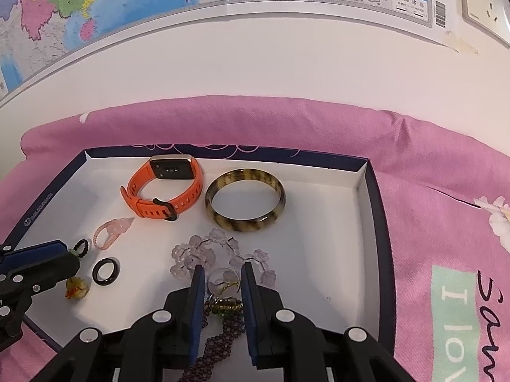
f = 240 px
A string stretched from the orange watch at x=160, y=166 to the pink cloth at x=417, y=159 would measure 26.7 centimeters.
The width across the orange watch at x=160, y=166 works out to 6.7 centimeters.
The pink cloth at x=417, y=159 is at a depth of 18.7 centimeters.
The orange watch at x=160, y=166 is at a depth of 20.9 centimeters.
